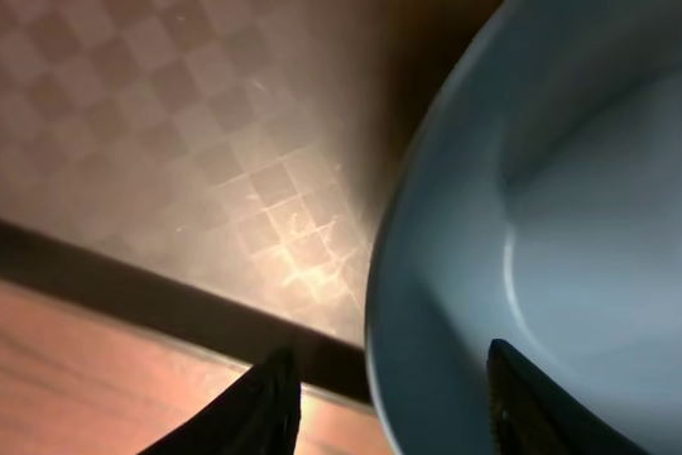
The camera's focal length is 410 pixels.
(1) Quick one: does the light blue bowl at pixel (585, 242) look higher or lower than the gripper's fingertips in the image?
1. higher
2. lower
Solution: 1. higher
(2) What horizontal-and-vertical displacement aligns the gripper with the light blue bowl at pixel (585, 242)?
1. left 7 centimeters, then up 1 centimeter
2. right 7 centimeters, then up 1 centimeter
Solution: 2. right 7 centimeters, then up 1 centimeter
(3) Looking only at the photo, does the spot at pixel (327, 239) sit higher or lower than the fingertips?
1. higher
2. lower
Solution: 1. higher
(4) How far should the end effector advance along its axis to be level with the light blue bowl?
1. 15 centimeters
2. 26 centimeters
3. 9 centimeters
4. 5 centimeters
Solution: 4. 5 centimeters
